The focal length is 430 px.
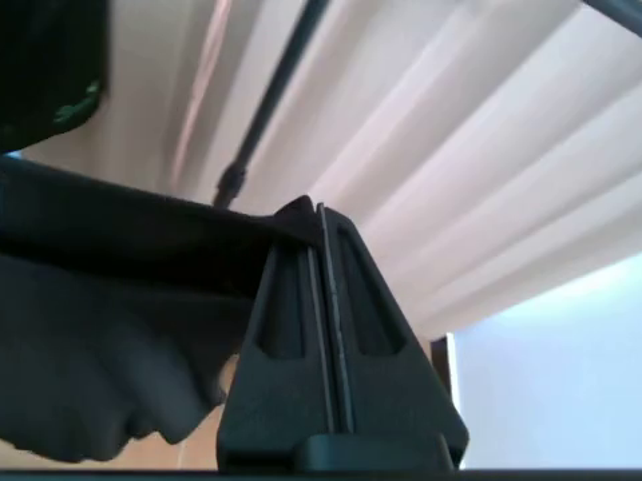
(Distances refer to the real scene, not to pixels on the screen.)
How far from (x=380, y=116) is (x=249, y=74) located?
0.246 m

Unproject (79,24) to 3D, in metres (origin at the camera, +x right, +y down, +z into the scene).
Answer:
(-0.339, -0.305, 0.574)

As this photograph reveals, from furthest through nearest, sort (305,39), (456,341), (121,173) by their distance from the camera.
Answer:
(456,341) > (121,173) > (305,39)

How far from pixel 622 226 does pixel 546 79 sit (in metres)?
0.433

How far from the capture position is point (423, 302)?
1.394 meters

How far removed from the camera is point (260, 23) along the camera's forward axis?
25.30 inches

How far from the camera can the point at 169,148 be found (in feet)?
3.207

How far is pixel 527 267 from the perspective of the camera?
1.136m

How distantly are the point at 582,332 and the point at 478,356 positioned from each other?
34.7 cm

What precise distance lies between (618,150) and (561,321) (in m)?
0.525

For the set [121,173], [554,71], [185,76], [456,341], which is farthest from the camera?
[456,341]

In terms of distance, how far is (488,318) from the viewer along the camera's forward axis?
138.0 centimetres

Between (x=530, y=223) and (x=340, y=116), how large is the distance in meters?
0.498

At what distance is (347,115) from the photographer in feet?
2.617

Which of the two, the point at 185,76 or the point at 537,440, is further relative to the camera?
the point at 537,440

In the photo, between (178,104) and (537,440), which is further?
(537,440)

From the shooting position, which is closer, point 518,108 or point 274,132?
point 518,108

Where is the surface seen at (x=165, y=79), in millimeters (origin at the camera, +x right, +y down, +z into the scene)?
(-304, -315, 817)

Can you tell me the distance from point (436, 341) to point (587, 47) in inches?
44.01

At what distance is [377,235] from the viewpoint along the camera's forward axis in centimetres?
110.2

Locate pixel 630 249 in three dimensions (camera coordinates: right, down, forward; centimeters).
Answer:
(66.9, 1.9, 99.4)

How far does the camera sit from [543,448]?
3.634 ft

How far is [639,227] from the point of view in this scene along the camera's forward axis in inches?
36.84
